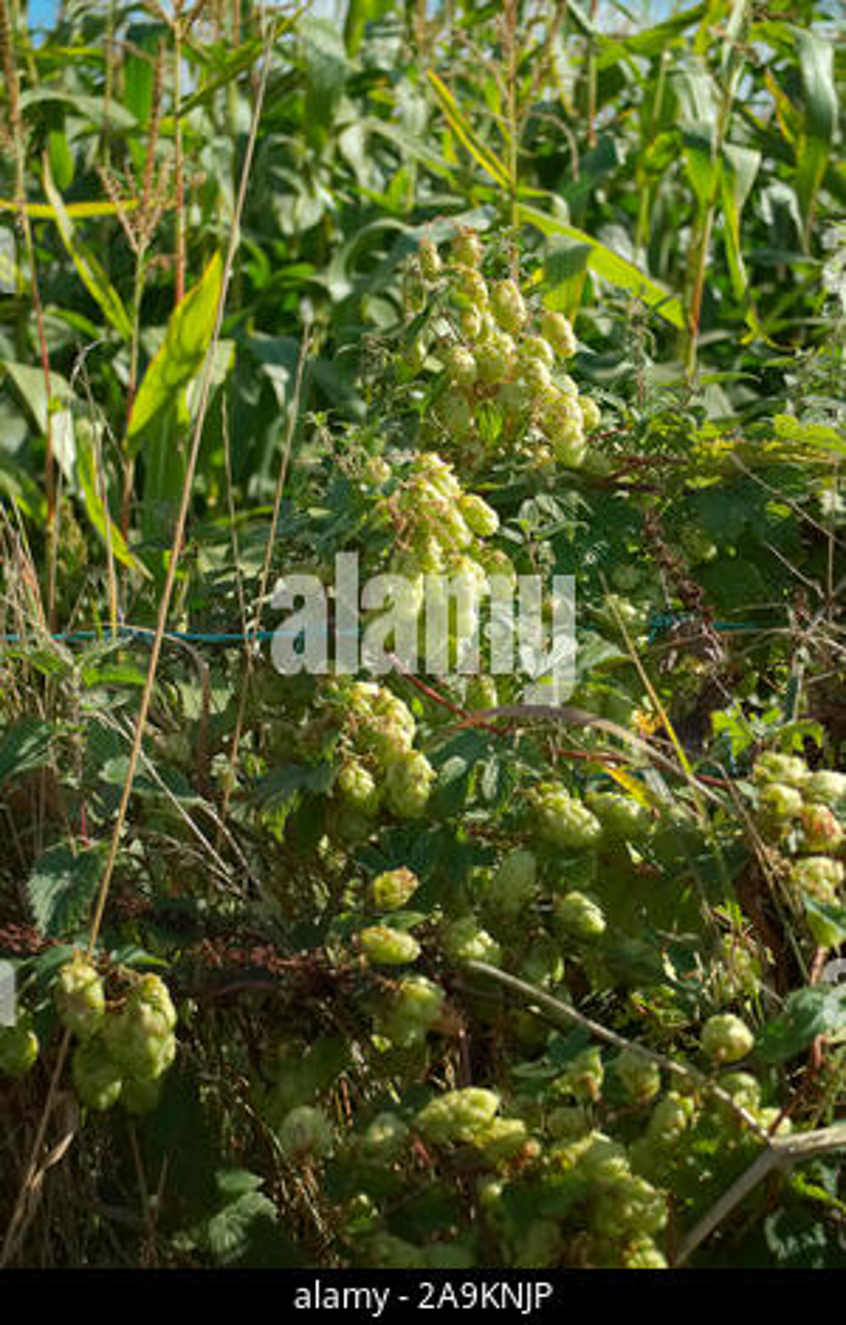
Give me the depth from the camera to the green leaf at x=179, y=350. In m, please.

1.62m.

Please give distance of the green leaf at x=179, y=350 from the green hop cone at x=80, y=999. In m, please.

Roughly 0.68m in a straight line.

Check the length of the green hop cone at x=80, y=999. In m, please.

It's 0.04m long.

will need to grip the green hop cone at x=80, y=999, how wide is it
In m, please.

It's about 0.02m across.

